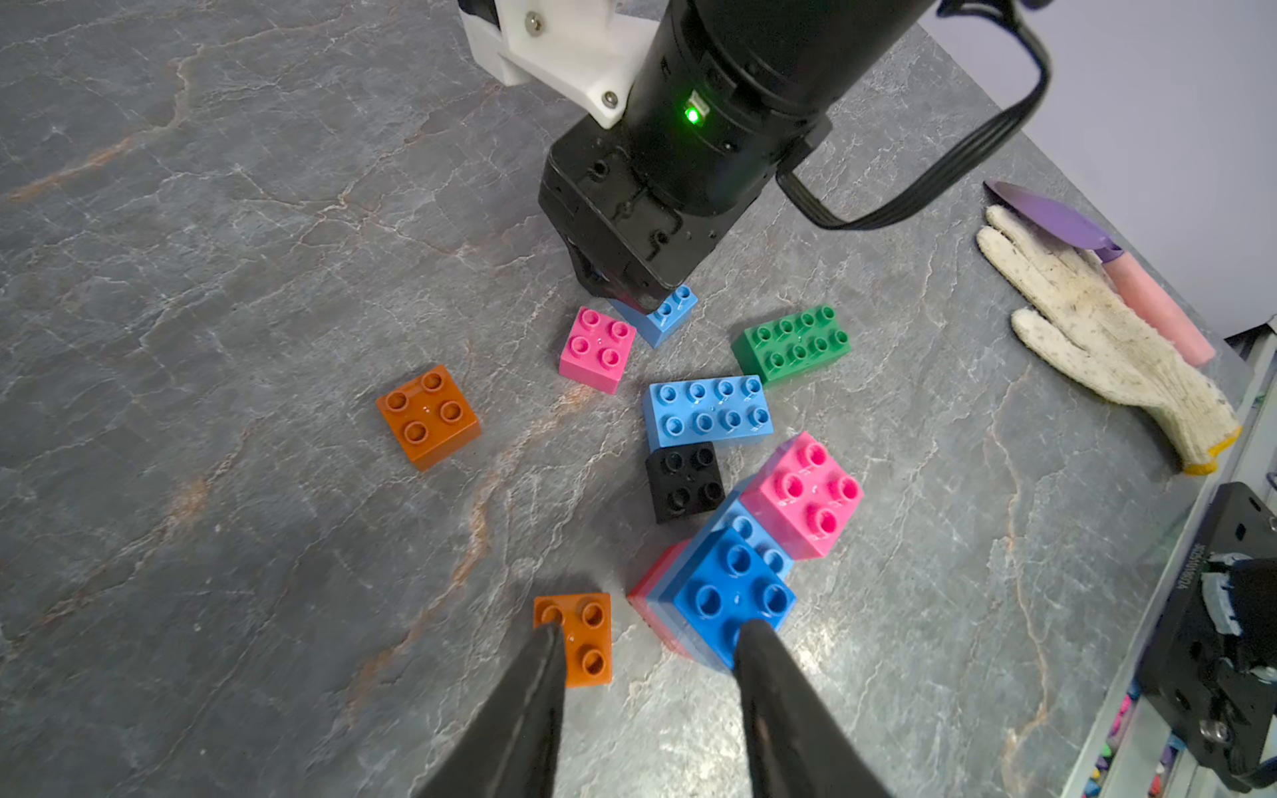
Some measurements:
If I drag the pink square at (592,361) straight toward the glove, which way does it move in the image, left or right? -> right
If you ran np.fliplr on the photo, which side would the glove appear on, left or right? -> left
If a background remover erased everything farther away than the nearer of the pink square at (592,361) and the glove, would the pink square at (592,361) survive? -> yes
